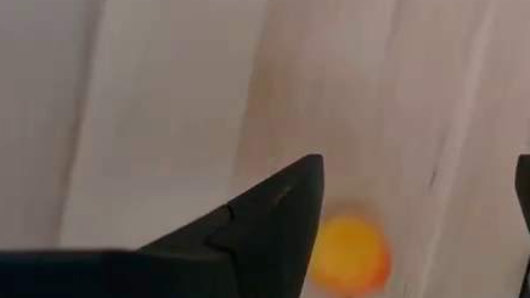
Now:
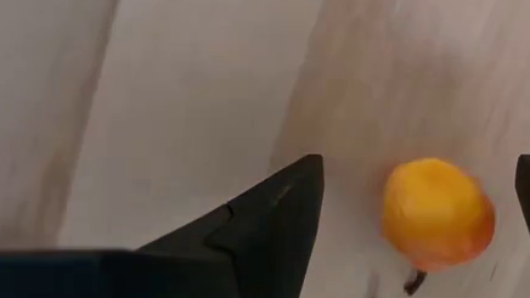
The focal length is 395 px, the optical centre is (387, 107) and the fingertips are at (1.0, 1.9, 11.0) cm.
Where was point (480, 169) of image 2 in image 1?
[382, 219]
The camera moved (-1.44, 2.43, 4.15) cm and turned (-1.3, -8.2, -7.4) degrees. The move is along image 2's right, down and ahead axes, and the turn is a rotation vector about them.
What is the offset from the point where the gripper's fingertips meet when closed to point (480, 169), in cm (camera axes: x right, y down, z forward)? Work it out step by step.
In image 1: (382, 219)
Lens distortion: small
Corrected for the turn = (382, 219) rotated by (1.3, 8.2, 7.4) degrees = (425, 212)
Shift in x = 425 - 480 = -55 px
Pixels from centre = 425 - 387 = 38 px
Depth = (focal length × move right - pixels from centre × move ahead) / shift = (395 × (-1.44) - 38 × 4.15) / (-55) = (-568.8 - 157.7) / (-55) = -726.5 / (-55) = 13.2 cm
Right of the camera = (x - centre x) × depth / focal length = (480 - 387) × 13.2 / 395 = 3.1 cm
Down from the camera = (y - centre y) × depth / focal length = (169 - 107) × 13.2 / 395 = 2.1 cm
From the fingertips = (right, down, depth) - fingertips = (3.1, 2.1, 13.2) - (1.0, 1.9, 11.0) = (2.1, 0.2, 2.2) cm
Between the fingers? no
